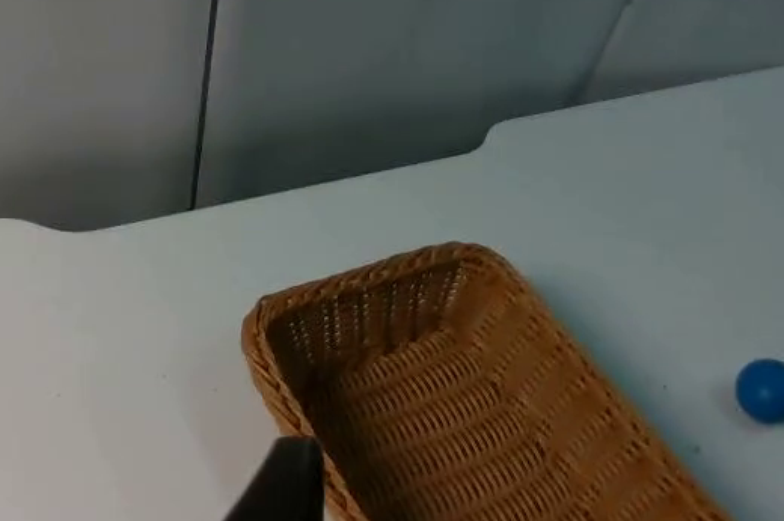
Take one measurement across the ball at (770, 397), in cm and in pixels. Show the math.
Physical size ≈ 4.5 cm
Edges: (770, 359), (770, 425)
Size in the image = 425 - 359 = 66 px
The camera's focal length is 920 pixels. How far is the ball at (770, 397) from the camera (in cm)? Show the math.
Depth = focal length * physical size / size in the image = 920 * 4.5 / 66 = 62.7 cm
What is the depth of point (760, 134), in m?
0.92
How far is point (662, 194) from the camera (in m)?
0.82
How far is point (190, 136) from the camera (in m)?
0.69
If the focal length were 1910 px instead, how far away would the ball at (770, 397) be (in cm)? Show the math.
Depth = focal length * physical size / size in the image = 1910 * 4.5 / 66 = 130.2 cm
